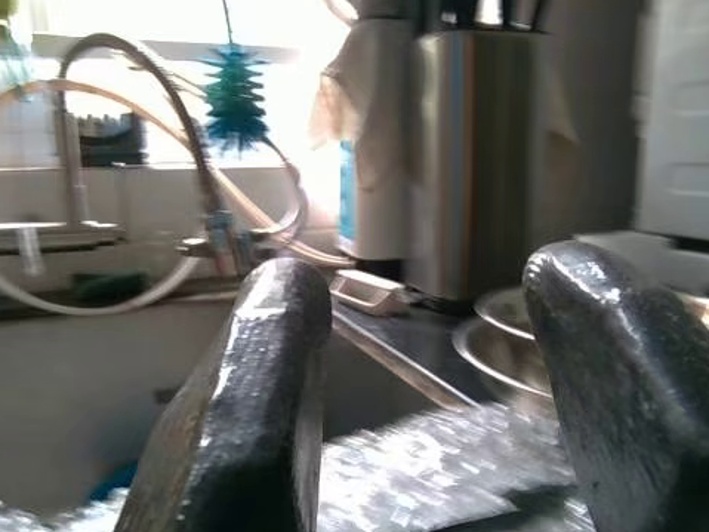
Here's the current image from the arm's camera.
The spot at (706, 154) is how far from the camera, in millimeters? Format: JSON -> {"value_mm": 606}
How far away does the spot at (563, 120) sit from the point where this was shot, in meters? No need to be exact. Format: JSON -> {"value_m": 0.64}
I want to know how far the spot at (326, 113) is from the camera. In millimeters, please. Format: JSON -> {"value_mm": 634}
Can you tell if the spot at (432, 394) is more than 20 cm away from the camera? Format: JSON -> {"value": true}
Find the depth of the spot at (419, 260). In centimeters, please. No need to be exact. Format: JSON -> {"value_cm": 54}
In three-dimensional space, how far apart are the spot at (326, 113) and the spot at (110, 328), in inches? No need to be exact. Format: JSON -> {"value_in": 12}
